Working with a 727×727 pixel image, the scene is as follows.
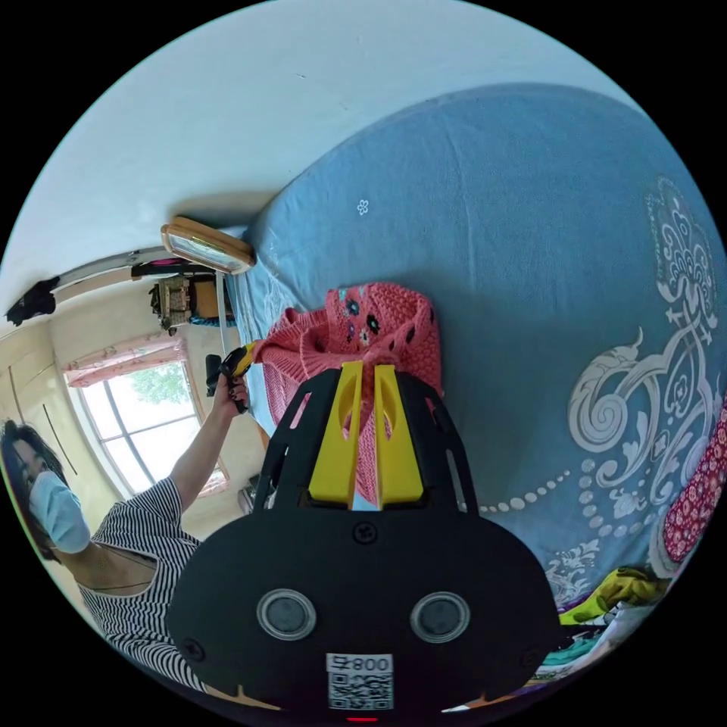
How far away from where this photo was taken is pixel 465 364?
0.240 m

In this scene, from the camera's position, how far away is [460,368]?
246mm

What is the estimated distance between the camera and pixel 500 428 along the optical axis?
0.221 m

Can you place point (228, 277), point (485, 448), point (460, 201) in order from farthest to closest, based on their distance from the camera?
1. point (228, 277)
2. point (485, 448)
3. point (460, 201)

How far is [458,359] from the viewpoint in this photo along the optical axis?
0.245 m

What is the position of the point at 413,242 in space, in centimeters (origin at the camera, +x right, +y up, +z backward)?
(6.1, 16.3, -24.1)

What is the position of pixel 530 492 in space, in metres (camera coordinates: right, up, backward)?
(0.213, -0.160, -0.196)

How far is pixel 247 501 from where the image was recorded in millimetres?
3721

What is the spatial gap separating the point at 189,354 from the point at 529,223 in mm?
3922

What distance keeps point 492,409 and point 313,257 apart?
432mm

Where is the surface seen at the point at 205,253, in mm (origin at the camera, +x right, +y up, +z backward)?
(-743, 536, -728)

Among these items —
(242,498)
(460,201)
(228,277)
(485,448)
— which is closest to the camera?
(460,201)

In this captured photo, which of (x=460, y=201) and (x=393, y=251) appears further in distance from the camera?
(x=393, y=251)

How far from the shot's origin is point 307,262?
432 mm

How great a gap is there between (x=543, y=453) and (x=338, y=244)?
44.0cm

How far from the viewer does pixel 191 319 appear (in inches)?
79.49

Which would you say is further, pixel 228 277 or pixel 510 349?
pixel 228 277

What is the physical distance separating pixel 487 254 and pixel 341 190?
0.287 m

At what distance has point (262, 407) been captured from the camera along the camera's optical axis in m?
1.084

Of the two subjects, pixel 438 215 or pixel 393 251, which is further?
pixel 393 251

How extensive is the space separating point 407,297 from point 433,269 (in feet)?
0.160

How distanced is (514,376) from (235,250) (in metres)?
0.883

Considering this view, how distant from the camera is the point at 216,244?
55.4cm
